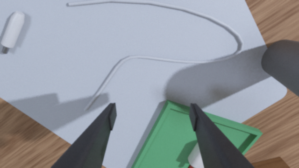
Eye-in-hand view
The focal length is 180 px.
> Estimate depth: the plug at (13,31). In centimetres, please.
~17.5 centimetres.
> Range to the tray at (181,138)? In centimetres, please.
~27.1 centimetres.
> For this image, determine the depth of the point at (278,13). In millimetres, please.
~200 millimetres.
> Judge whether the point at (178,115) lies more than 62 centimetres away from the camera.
No.
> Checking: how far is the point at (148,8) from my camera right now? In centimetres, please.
~18.6 centimetres.
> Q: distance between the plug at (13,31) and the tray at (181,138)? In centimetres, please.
~25.0 centimetres.
